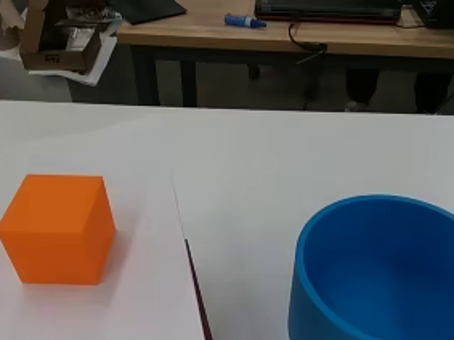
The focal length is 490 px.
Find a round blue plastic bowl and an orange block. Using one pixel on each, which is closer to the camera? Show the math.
Round blue plastic bowl: pixel (377, 313), depth ≈ 48.2 cm
Orange block: pixel (56, 230), depth ≈ 28.3 cm
Depths: 28.3 < 48.2
Closer: orange block
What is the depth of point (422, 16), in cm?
120.2
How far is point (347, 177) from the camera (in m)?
0.627
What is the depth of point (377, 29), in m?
1.181
